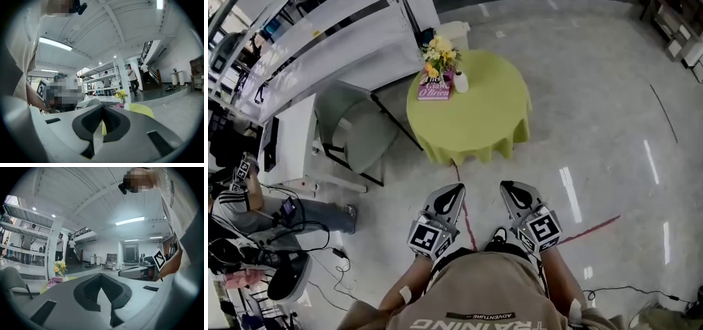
(1) Is the separation between the flowers at (59, 267) and the camera under 0.2 metres?
Solution: No
(2) Which has more distance from the camera: the point at (113, 259) or the point at (113, 225)?
Solution: The point at (113, 259)
(3) Find the depth of the point at (76, 247). (Unit: metres)
Solution: ~4.87 metres
(4) If I drew a straight line from the point at (113, 225) to the flowers at (59, 267), how long would it be? (Unit: metres)
Solution: ~2.97 metres
